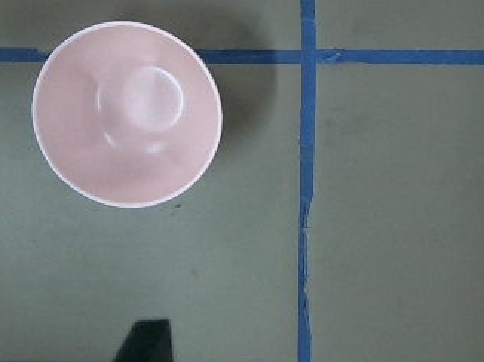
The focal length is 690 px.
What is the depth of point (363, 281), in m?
0.506
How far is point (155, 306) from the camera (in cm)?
51.4
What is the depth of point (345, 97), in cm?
48.5
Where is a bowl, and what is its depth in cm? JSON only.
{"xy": [126, 103], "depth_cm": 48.8}
